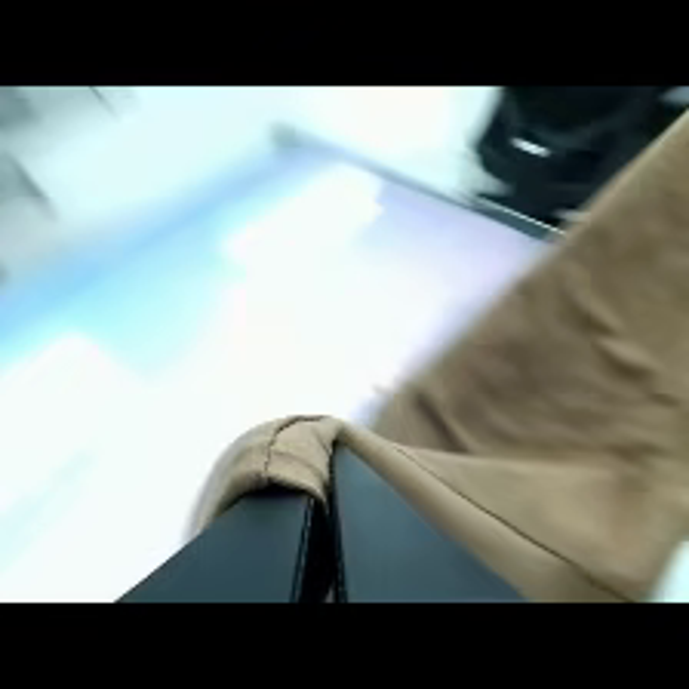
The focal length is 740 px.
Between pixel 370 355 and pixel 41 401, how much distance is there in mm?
468

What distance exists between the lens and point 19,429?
997mm

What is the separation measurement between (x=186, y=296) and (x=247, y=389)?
0.24m

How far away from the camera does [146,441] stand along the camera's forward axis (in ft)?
3.19

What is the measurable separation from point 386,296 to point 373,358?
0.497 ft

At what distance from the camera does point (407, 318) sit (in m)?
1.13

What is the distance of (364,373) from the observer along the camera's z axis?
1.04 metres

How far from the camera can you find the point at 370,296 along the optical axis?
117.8 centimetres

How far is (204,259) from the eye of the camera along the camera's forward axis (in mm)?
1268

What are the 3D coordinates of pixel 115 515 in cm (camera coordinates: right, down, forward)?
(-24.8, 19.2, 89.1)

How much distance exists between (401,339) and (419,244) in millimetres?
265

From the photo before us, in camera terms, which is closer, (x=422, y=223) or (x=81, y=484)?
(x=81, y=484)

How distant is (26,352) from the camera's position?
1.10 meters

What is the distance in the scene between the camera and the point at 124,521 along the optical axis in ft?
2.89

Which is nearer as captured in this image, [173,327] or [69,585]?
[69,585]

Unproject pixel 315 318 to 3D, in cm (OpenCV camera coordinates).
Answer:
(-1.0, -5.9, 114.4)

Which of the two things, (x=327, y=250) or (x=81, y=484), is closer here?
(x=81, y=484)

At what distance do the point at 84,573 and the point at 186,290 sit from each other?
0.52m

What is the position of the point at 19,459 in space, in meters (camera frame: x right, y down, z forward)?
(-0.391, 0.134, 0.959)

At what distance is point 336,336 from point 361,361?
0.07 meters

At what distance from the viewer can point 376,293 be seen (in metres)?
1.18
